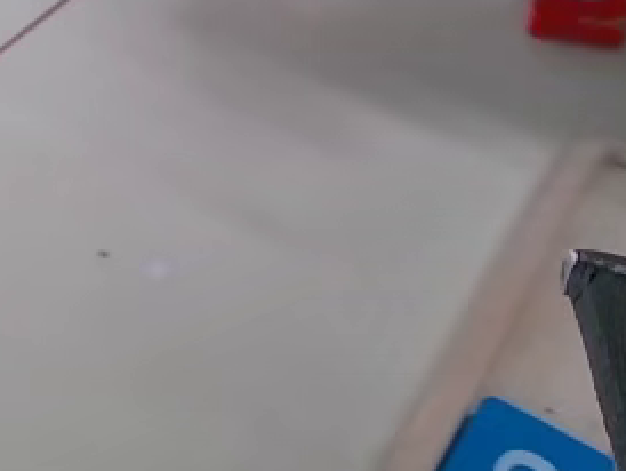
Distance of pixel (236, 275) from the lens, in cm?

23.7

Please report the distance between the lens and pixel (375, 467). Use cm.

20.9

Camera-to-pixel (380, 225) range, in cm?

25.0

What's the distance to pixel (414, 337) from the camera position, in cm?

23.0

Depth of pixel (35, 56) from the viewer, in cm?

28.4

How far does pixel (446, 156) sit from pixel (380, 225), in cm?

3.2

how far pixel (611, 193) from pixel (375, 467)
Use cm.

10.5

